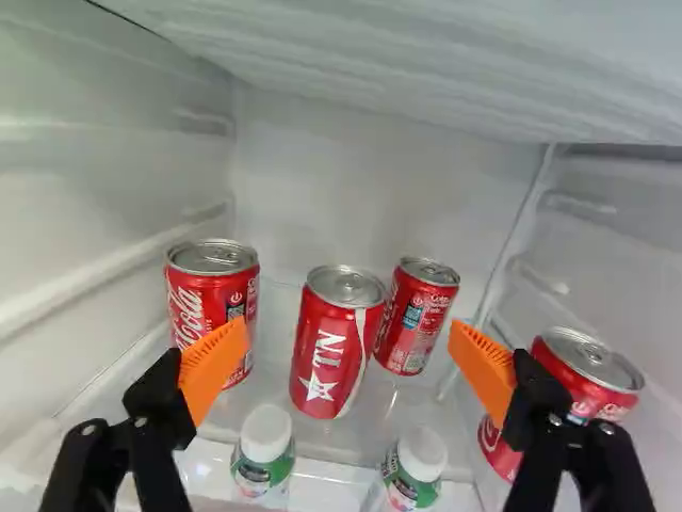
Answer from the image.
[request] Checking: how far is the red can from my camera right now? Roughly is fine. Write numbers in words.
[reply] One hundred sixty-three millimetres
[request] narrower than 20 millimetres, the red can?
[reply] No
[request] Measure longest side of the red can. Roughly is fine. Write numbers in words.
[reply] One hundred thirteen millimetres
